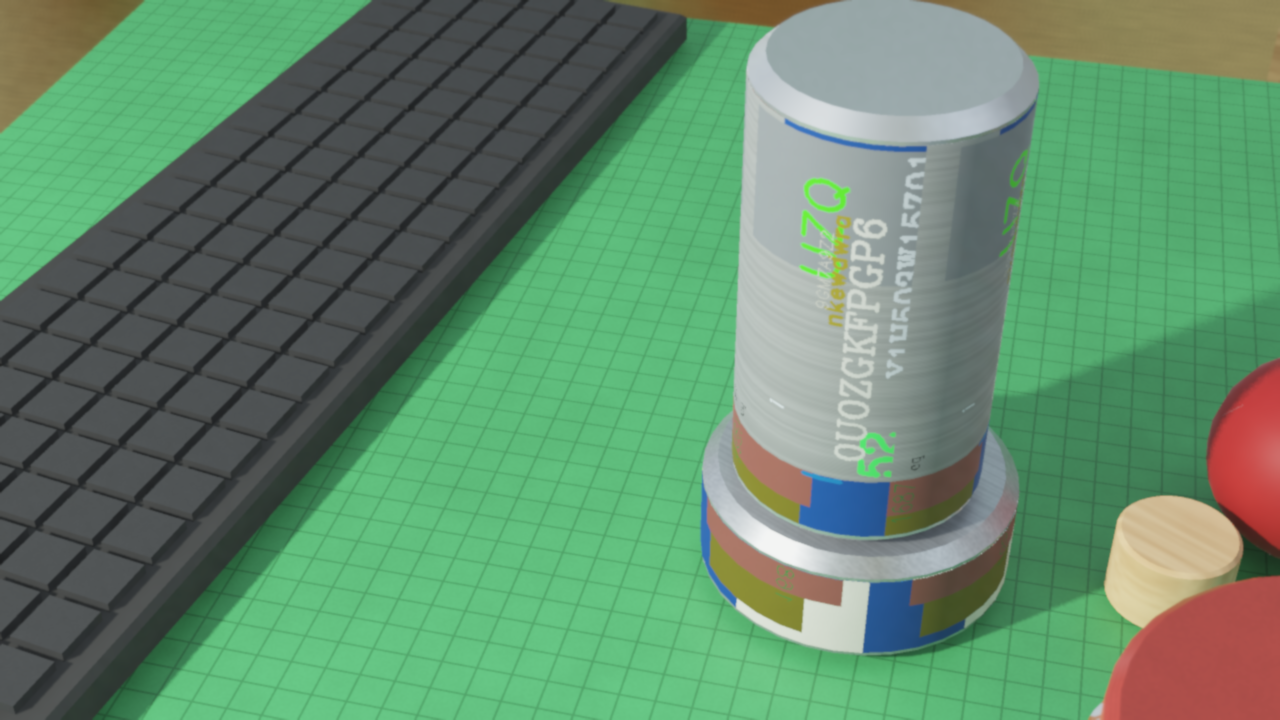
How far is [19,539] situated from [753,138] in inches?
9.07

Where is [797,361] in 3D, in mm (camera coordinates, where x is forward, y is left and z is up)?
(423, -37, 0)

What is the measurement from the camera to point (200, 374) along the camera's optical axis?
0.545m

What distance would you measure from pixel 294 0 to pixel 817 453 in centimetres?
44.3

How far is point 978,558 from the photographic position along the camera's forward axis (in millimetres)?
457

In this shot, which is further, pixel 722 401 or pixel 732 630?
pixel 722 401

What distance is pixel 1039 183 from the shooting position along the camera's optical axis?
0.663m

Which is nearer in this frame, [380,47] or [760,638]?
[760,638]

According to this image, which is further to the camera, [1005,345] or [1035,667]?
[1005,345]

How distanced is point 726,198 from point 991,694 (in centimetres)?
25.0

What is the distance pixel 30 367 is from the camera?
543 mm

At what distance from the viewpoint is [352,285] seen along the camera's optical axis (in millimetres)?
578

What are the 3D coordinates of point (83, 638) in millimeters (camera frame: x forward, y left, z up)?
(454, 142, -71)

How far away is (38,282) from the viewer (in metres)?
0.579

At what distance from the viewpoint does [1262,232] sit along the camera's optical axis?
2.085 feet

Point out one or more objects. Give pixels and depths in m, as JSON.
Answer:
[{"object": "can", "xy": [875, 261], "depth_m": 0.398}, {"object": "cylinder", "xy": [1168, 555], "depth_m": 0.467}]

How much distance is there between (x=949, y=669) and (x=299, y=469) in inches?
7.66

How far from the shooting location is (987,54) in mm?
404
